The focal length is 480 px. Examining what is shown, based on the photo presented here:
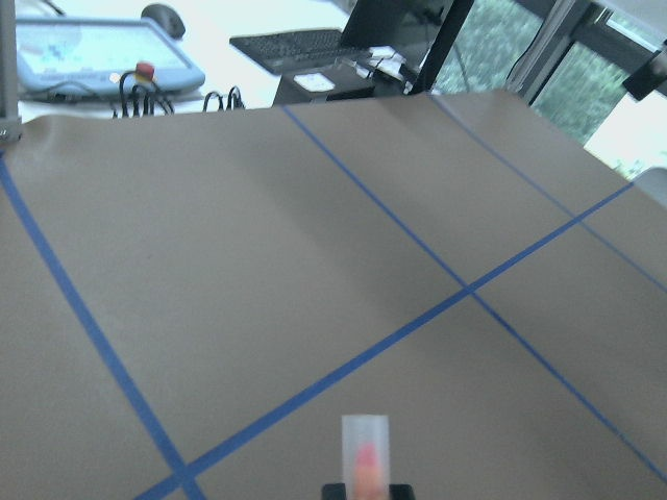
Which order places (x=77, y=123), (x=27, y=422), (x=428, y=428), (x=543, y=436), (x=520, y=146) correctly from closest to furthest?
(x=27, y=422) < (x=428, y=428) < (x=543, y=436) < (x=77, y=123) < (x=520, y=146)

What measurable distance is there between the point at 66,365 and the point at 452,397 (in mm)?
348

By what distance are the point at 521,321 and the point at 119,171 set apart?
20.65 inches

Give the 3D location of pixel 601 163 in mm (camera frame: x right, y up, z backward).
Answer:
(733, 244, -1320)

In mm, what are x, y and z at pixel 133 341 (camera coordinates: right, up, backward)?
(-163, -73, -396)

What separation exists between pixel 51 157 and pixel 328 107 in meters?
0.51

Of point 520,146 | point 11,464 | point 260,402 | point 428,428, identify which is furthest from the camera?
point 520,146

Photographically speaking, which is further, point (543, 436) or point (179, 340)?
point (543, 436)

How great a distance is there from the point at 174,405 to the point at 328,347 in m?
0.16

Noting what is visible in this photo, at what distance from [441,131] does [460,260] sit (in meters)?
0.44

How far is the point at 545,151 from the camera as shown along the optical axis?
120.3cm

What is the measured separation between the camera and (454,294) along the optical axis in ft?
2.02

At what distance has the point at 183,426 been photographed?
0.36 meters

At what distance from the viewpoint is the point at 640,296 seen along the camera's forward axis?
2.676 feet

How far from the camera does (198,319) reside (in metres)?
0.44

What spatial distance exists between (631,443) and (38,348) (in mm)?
597

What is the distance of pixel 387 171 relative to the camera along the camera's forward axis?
79.5 cm

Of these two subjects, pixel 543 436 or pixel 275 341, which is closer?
pixel 275 341

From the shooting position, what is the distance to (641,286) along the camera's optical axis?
0.84 meters

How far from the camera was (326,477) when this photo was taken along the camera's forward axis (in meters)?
0.37

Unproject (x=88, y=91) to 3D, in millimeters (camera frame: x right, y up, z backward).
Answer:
(-392, 258, -772)

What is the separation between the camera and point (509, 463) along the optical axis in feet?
1.48

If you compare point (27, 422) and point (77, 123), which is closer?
point (27, 422)
